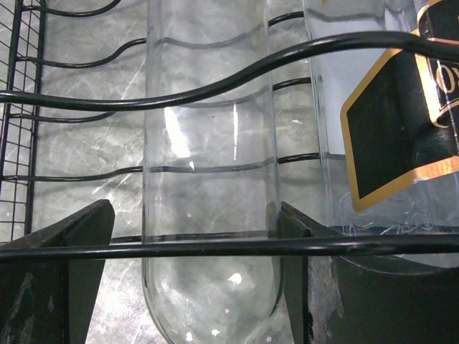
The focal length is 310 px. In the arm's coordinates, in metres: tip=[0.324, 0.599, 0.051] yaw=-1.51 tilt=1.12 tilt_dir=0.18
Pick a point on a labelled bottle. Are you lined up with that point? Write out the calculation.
Labelled bottle: at (407, 105)
Spot straight below the gripper: (208, 216)
Offset right in the picture ≈ 0.080 m
Offset up in the picture ≈ 0.024 m
Picture right, in the arm's axes = (cos(yaw), sin(yaw)) = (cos(-1.51), sin(-1.51)) = (0.061, -0.998)
Picture up, in the arm's axes = (-sin(yaw), cos(yaw)) = (0.998, 0.061)
Move = offset right × picture right + offset up × picture up = 0.080 × (0.061, -0.998) + 0.024 × (0.998, 0.061) = (0.029, -0.078) m
New position = tip + move = (0.324, 0.599) + (0.029, -0.078) = (0.353, 0.521) m
Length of the move = √(0.029² + (-0.078)²) = 0.083 m
Lined up (within 0.02 m)? 0.083 ≥ 0.02, so no
